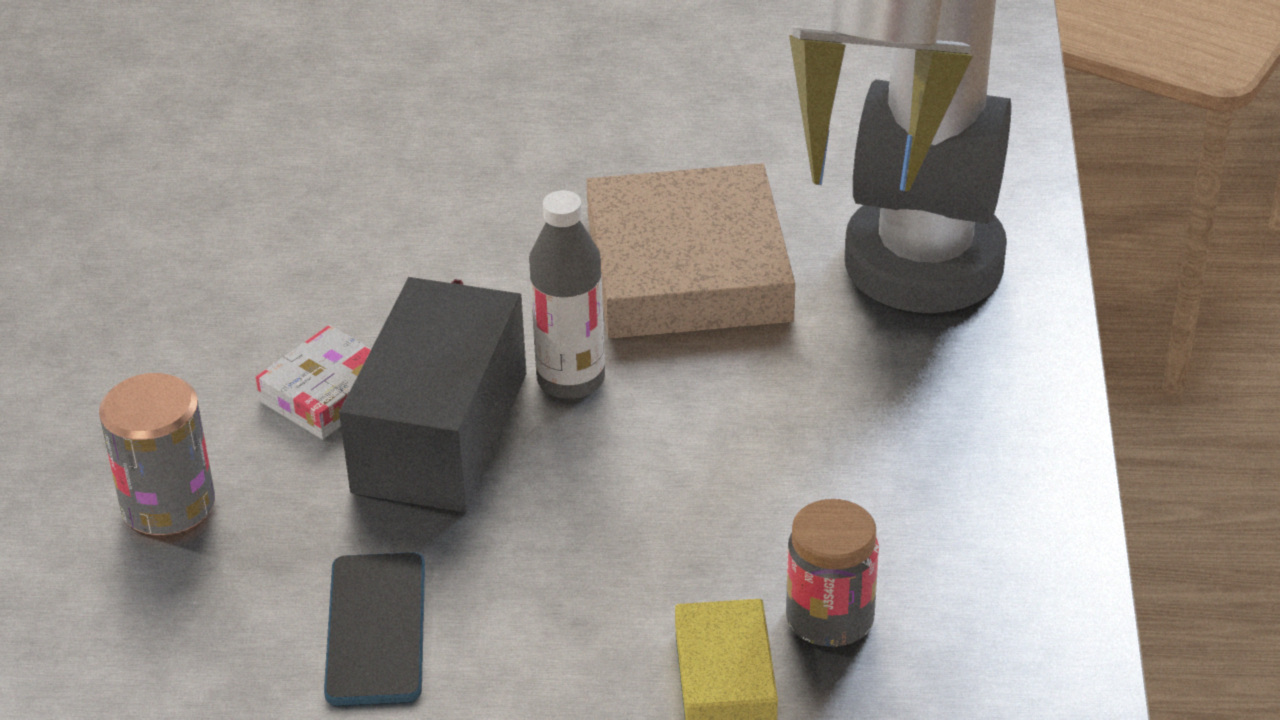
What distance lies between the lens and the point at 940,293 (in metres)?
2.056

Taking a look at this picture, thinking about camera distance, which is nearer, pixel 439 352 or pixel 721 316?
pixel 439 352

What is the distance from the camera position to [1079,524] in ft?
6.170

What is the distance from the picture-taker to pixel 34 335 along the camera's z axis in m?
2.075

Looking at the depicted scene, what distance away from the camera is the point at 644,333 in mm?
2057

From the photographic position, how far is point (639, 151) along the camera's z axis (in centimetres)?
225.7

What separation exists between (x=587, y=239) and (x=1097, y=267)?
146.5cm

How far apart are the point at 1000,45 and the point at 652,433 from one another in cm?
64.8

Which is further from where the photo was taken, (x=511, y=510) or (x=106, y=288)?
(x=106, y=288)

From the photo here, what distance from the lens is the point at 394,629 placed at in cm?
180.0

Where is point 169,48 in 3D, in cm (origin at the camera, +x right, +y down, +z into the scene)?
(-46.5, -30.8, 240.1)

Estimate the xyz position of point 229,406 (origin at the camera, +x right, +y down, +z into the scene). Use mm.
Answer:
(-338, 38, 2002)

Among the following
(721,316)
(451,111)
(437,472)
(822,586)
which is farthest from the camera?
(451,111)

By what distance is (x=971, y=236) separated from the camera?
2.079 m

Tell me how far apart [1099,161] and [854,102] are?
1188 mm

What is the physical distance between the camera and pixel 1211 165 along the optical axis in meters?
2.809

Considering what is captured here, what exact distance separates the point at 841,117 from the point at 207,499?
74.2cm

